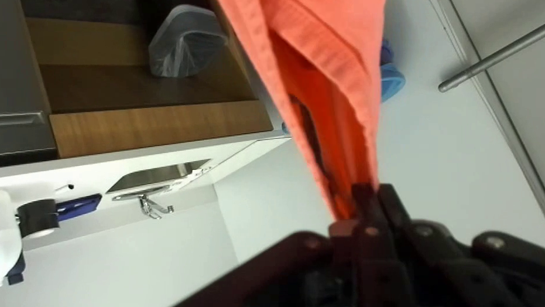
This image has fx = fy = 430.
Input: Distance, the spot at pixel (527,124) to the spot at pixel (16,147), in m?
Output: roughly 1.731 m
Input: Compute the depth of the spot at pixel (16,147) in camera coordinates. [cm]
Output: Roughly 120.6 cm.
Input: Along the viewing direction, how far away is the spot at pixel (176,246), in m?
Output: 2.114 m from the camera.
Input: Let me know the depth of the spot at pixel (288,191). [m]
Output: Estimated at 2.040 m.
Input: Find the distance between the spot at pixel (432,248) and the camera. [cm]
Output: Its depth is about 11.6 cm.
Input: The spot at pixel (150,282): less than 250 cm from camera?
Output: Yes.
